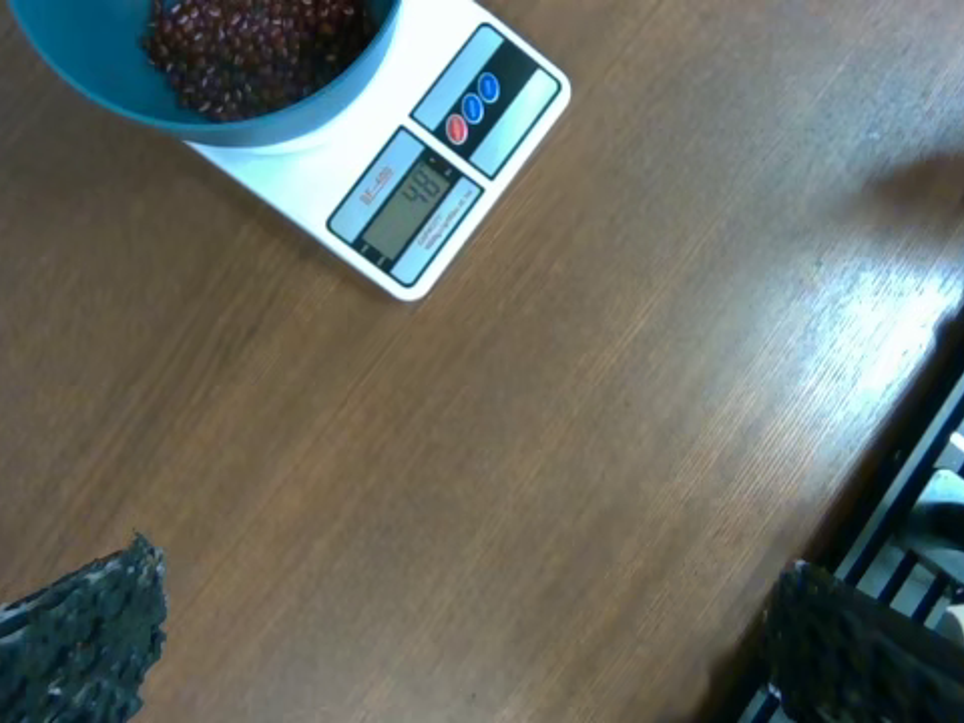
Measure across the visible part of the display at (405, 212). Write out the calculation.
Physical size ≈ 5.2 cm
Endpoints: (377, 250), (436, 172)
Size in the image = √((436 - 377)² + (250 - 172)²) = 98 px
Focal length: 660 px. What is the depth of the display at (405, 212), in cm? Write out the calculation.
Depth = focal length · physical size / size in the image = 660 · 5.2 / 98 = 35.0 cm
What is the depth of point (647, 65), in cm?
37.5
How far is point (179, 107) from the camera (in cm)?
31.9
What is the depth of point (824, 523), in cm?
35.9
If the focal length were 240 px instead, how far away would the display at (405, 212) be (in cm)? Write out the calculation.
Depth = focal length · physical size / size in the image = 240 · 5.2 / 98 = 12.7 cm
